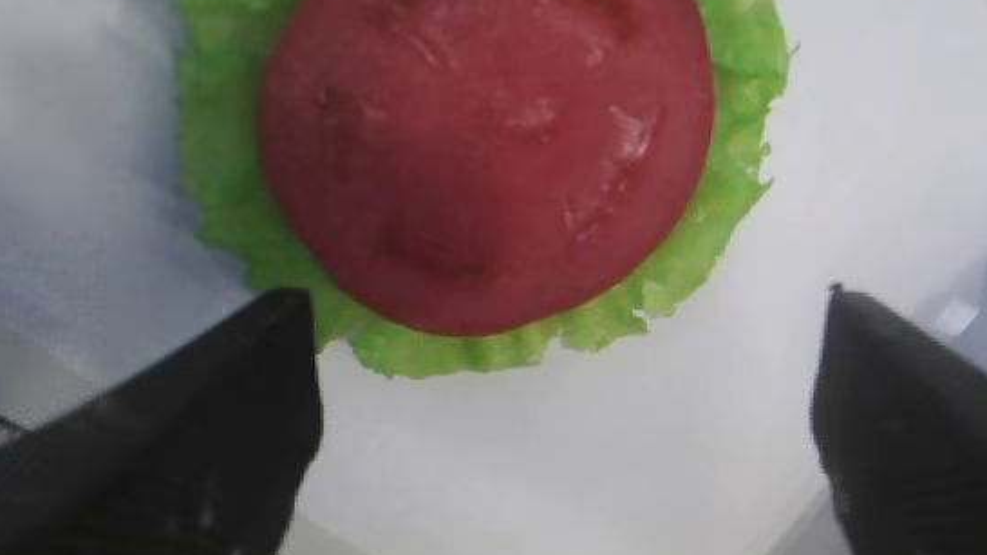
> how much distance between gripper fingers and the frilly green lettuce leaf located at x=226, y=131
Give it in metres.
around 0.070 m
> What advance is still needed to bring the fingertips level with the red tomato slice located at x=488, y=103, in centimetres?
around 4.4 cm
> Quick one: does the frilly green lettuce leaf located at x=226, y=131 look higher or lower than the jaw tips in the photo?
higher
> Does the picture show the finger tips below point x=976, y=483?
no
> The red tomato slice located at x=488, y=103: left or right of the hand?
left
